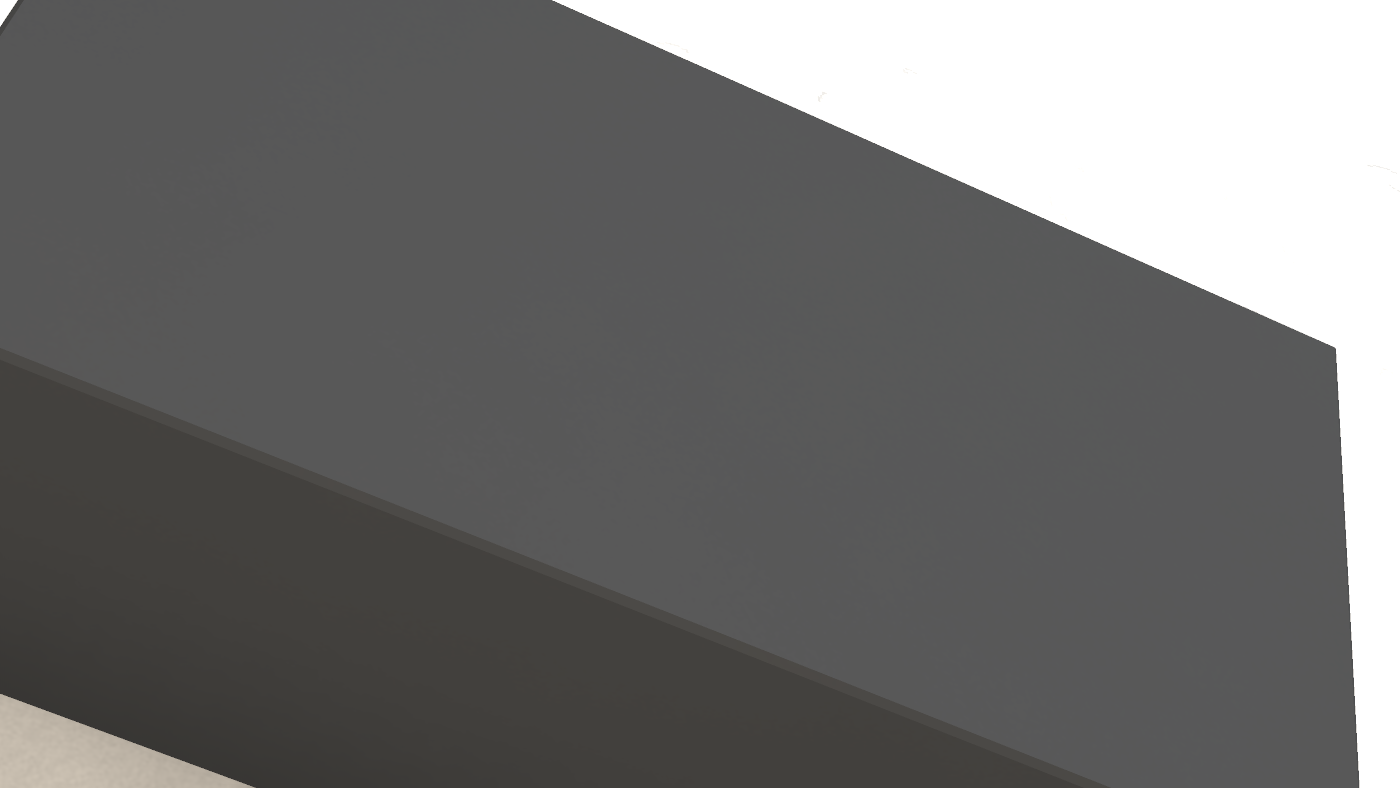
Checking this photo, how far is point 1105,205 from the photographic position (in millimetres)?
418

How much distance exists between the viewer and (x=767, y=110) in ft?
0.963

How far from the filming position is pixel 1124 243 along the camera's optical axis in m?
0.413

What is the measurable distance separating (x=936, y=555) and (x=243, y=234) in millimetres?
88

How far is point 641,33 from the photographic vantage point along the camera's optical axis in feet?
1.297

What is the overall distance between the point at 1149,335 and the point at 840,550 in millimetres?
70

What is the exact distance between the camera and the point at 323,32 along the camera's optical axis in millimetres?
269

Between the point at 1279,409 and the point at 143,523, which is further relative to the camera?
the point at 1279,409

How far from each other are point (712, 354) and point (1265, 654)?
3.05 inches

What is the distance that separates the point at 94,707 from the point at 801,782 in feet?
0.286

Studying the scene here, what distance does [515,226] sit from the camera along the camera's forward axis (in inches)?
10.27

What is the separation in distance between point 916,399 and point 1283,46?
24.7 centimetres

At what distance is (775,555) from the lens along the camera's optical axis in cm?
24.5

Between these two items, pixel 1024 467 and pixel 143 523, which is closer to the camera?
pixel 143 523

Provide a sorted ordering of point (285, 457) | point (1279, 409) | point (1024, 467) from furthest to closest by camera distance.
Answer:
point (1279, 409) → point (1024, 467) → point (285, 457)

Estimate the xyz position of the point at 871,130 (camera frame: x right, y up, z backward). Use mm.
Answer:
(32, 49, -404)

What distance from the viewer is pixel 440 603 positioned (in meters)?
0.238

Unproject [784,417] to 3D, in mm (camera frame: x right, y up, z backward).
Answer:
(10, -3, -259)

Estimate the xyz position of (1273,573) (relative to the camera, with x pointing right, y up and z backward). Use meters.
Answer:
(0.073, -0.023, -0.276)

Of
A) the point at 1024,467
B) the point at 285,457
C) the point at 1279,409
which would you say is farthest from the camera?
the point at 1279,409

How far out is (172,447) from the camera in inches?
8.92

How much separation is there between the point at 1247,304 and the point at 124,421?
254 mm
